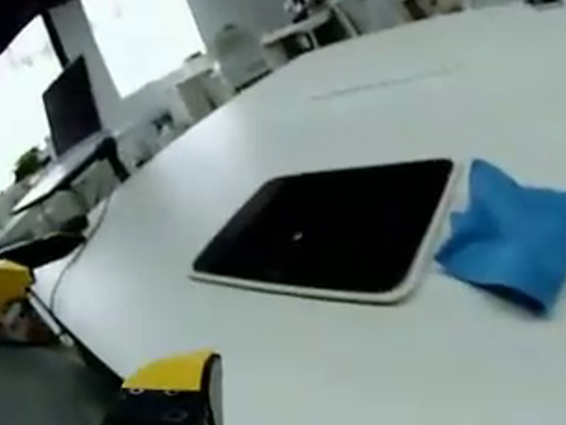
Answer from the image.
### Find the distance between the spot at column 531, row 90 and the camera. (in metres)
0.375

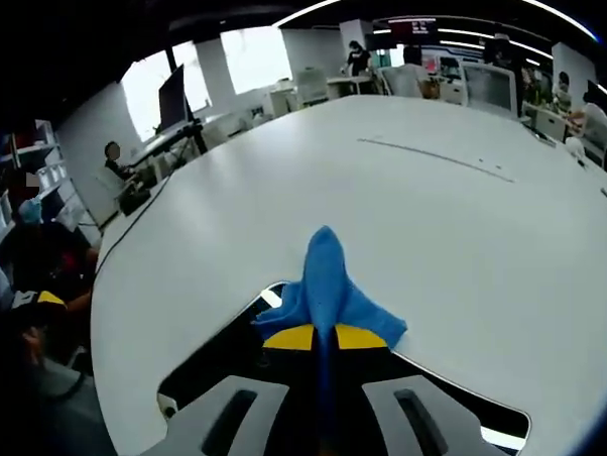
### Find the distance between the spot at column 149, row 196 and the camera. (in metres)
0.464

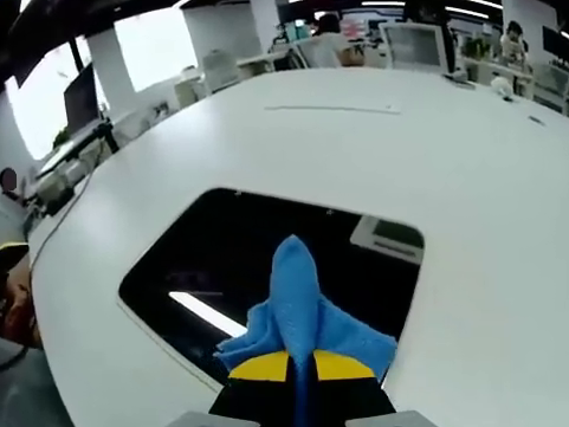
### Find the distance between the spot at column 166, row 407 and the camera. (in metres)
0.107

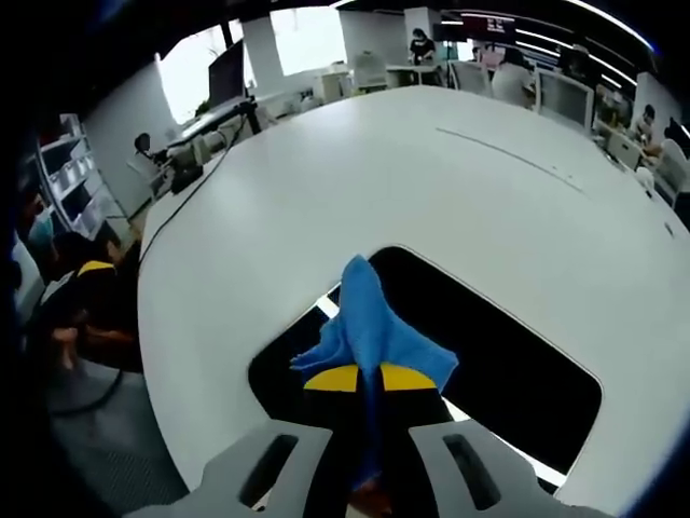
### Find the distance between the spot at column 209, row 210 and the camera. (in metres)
0.293

